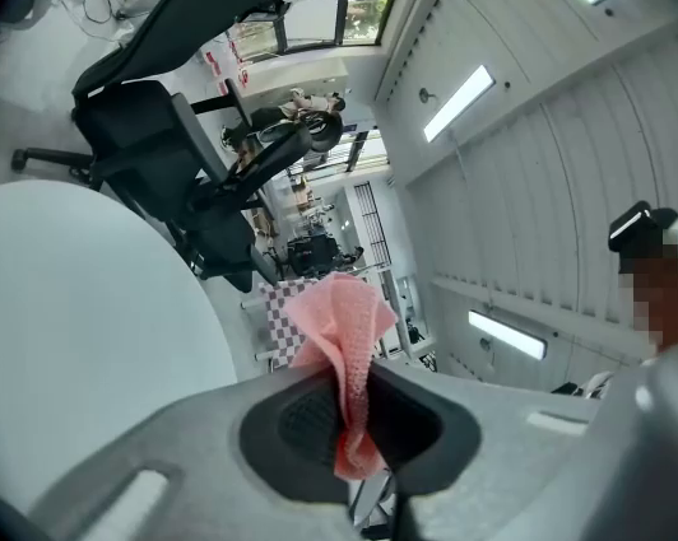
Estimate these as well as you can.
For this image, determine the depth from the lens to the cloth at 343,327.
The depth is 9 centimeters.
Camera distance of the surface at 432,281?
Its depth is about 334 centimeters.
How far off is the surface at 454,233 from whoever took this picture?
Close to 252 centimeters.
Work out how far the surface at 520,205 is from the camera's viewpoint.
Depth: 136 centimeters.
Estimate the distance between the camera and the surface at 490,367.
Around 231 centimeters.
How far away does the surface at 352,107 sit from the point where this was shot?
277 centimeters, roughly.
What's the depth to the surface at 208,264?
76 centimeters or so.
